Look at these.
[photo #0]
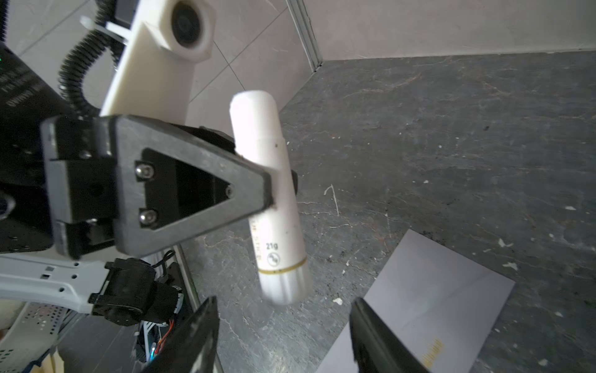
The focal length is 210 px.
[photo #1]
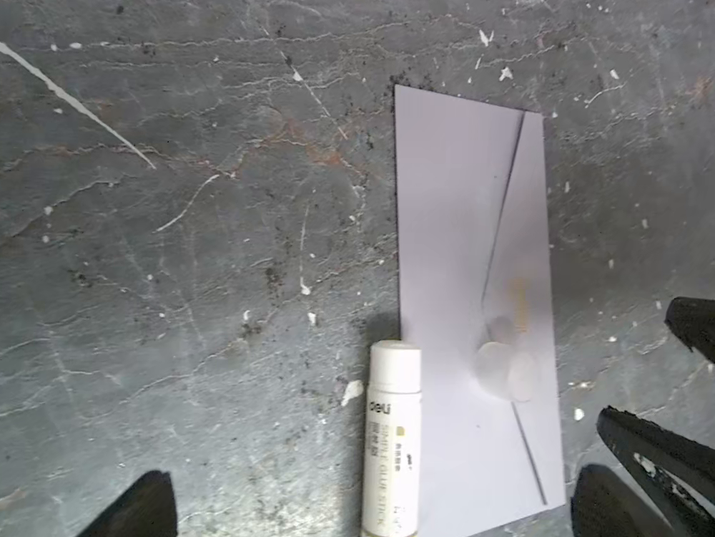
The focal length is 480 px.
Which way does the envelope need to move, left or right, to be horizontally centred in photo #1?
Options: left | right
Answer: left
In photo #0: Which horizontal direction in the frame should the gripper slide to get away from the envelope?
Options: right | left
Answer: left
